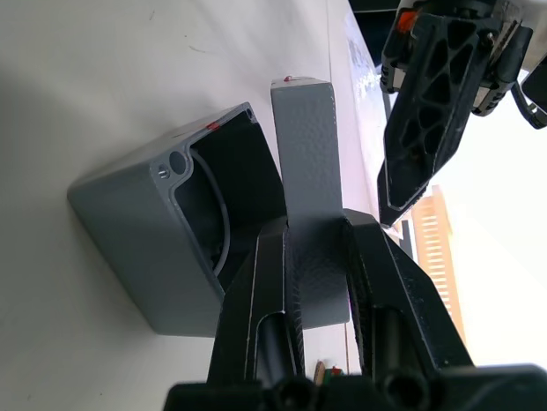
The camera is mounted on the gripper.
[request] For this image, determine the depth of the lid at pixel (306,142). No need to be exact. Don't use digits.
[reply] Three inches
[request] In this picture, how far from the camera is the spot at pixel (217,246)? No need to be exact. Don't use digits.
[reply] Seven inches
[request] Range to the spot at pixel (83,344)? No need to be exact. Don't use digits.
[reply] Four inches
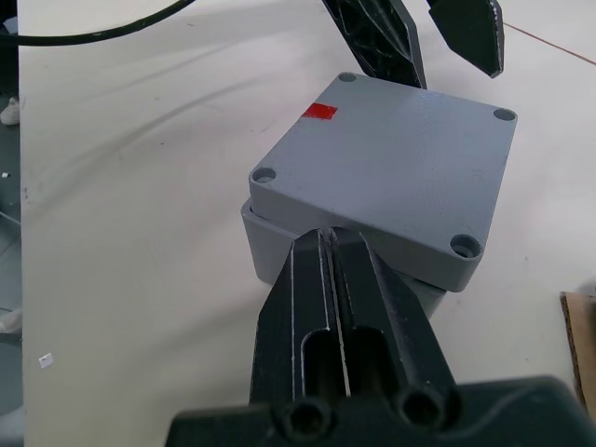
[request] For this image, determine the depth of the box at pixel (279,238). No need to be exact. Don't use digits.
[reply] Five inches
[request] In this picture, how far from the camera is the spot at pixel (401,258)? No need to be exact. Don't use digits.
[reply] Four inches
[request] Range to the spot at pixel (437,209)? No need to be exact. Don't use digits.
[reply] Four inches
